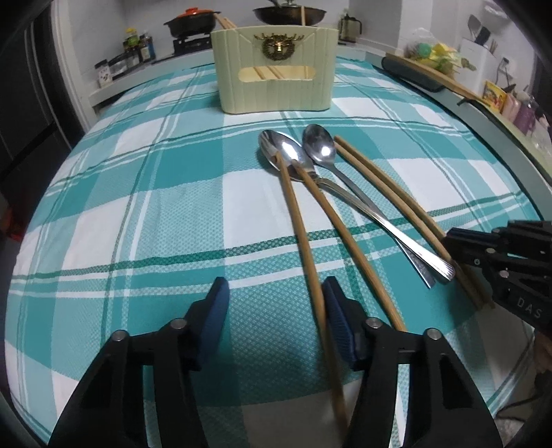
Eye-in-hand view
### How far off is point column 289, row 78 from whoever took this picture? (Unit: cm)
22.2 cm

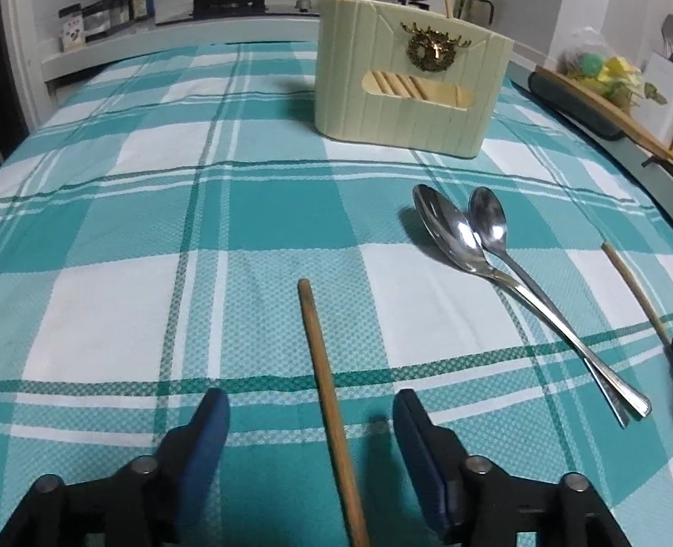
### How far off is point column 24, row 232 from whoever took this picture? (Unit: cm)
17.7 cm

